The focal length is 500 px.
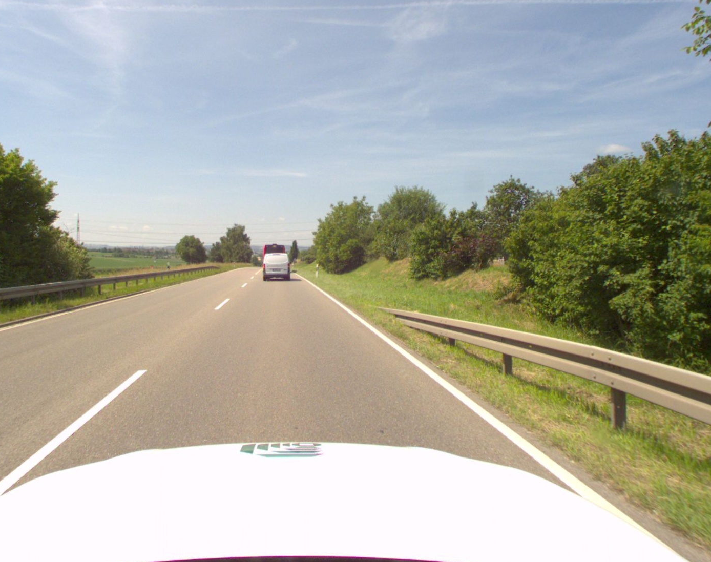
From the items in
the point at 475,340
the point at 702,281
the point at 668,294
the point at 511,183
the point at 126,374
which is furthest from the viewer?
the point at 511,183

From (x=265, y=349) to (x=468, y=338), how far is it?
314cm

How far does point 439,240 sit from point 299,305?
423 inches

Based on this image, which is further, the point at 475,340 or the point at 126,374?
the point at 475,340

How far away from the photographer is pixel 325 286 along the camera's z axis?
2428cm

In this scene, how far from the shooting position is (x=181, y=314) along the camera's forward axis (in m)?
12.8

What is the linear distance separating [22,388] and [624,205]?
33.9 feet

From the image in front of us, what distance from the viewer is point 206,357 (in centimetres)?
739

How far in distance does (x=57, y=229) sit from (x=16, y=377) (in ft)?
70.1

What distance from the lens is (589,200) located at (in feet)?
36.9

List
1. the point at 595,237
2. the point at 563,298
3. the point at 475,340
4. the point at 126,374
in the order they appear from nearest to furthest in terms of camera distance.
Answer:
the point at 126,374 → the point at 475,340 → the point at 595,237 → the point at 563,298

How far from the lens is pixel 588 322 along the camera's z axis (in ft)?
39.7

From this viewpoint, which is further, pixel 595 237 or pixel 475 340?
pixel 595 237

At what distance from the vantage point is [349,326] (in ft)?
36.1

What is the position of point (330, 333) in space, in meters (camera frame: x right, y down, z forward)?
(-0.59, 1.02, 9.98)

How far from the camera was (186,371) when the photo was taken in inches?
254

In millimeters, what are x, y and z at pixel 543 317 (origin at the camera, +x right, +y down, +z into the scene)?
(4586, 882, 13664)

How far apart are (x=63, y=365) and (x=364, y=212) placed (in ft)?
158

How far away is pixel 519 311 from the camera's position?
1481cm

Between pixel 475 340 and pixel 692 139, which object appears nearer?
pixel 475 340

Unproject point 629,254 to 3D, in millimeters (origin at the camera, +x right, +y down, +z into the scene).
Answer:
(4666, -493, 9660)

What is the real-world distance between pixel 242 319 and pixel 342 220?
43.2 metres

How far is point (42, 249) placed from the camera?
19.7 metres
